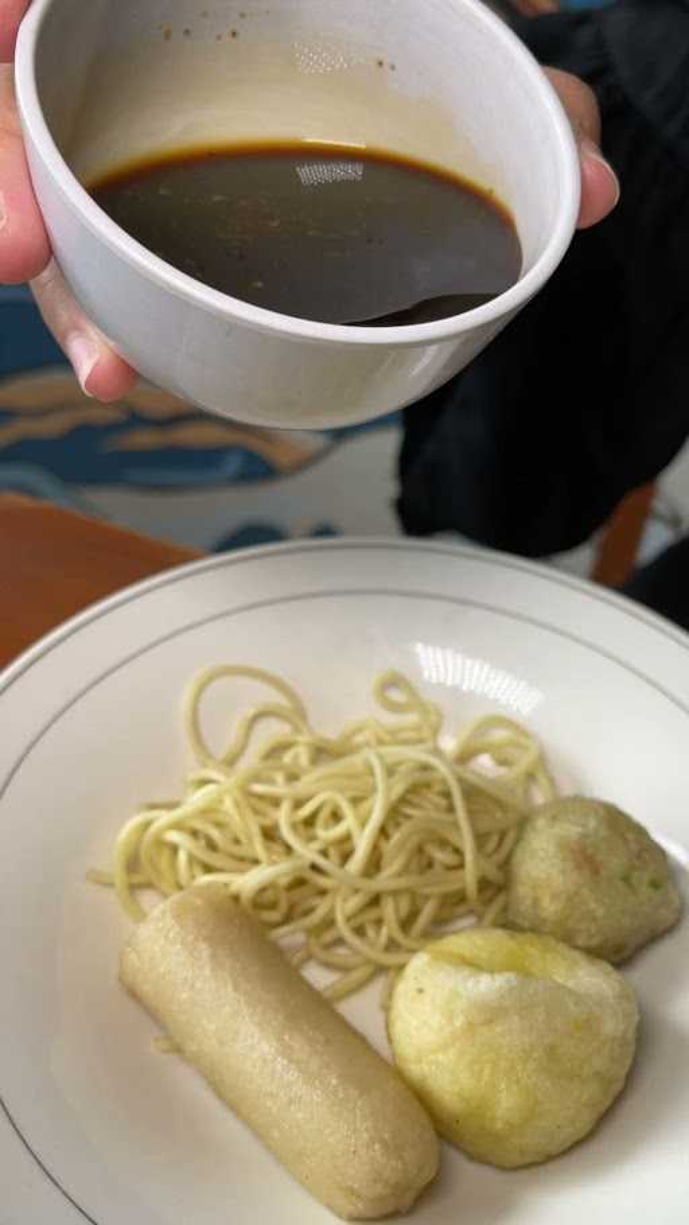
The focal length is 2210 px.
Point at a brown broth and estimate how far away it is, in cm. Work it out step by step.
Pixel: (320, 232)
Endpoints: (94, 195), (518, 260)
Apparent span = √((518 − 94)² + (260 − 195)²) = 429 px
Real span ≈ 8.0 cm
Distance = focal length × real span / apparent span = 2210 × 8.0 / 429 = 41.2 cm
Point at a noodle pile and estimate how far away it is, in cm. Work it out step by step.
Pixel: (342, 824)
Endpoints: (116, 844), (552, 796)
Apparent span = √((552 − 116)² + (844 − 796)²) = 439 px
Real span ≈ 10.7 cm
Distance = focal length × real span / apparent span = 2210 × 10.7 / 439 = 53.9 cm
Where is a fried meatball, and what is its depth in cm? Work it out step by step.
Pixel: (512, 1041)
Endpoints: (396, 987), (617, 1092)
Apparent span = √((617 − 396)² + (1092 − 987)²) = 245 px
Real span ≈ 5.1 cm
Distance = focal length × real span / apparent span = 2210 × 5.1 / 245 = 46.0 cm
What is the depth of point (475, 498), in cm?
65.8
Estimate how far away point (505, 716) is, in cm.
55.1
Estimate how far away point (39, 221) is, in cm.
40.0
